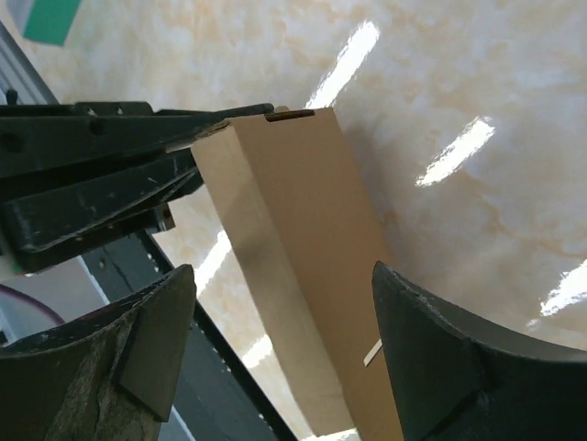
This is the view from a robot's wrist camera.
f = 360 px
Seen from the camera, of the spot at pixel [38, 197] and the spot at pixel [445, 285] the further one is the spot at pixel [445, 285].
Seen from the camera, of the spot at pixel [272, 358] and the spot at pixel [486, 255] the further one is the spot at pixel [272, 358].
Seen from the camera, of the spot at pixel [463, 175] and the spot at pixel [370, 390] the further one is the spot at pixel [463, 175].
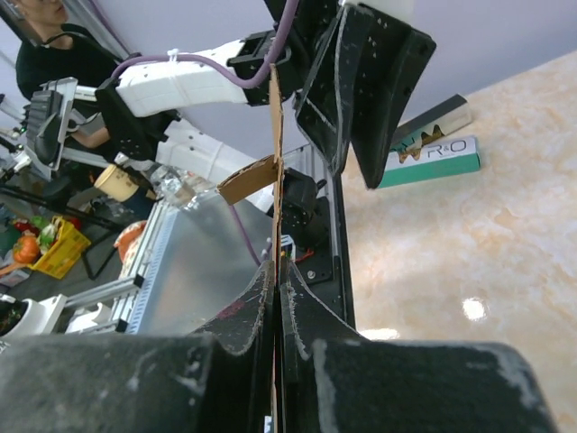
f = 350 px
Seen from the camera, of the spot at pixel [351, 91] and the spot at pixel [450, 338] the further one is the spot at pixel [450, 338].
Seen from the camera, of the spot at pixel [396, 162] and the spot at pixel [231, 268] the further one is the spot at pixel [231, 268].
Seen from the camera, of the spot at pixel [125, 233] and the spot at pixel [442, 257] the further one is the spot at pixel [125, 233].
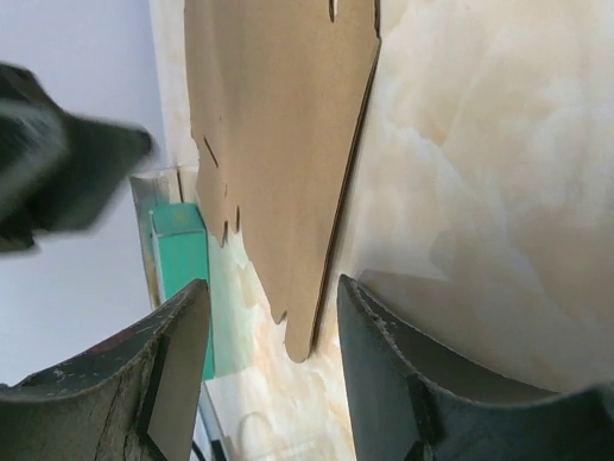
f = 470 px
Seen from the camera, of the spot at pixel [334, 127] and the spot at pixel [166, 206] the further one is the spot at pixel [166, 206].
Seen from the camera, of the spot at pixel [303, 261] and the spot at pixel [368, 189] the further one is the spot at pixel [303, 261].
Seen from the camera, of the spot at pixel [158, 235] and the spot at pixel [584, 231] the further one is the spot at pixel [158, 235].
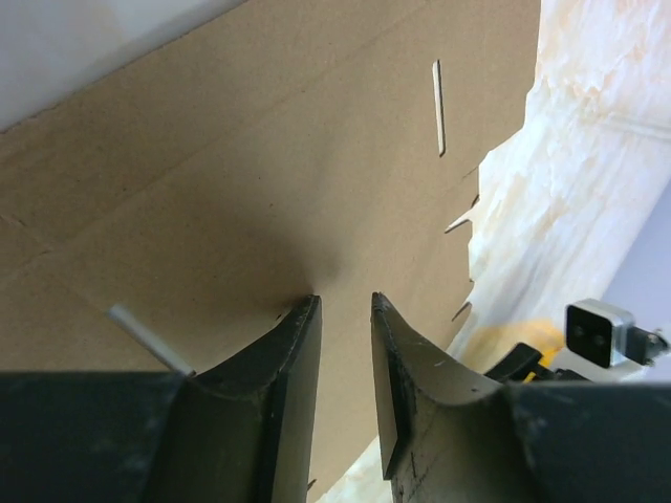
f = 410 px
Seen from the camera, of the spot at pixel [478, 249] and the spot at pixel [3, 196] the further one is the spot at pixel [478, 249].
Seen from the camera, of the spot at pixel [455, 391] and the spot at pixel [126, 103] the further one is the spot at pixel [126, 103].
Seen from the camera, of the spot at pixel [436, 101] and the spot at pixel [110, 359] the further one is the spot at pixel [436, 101].
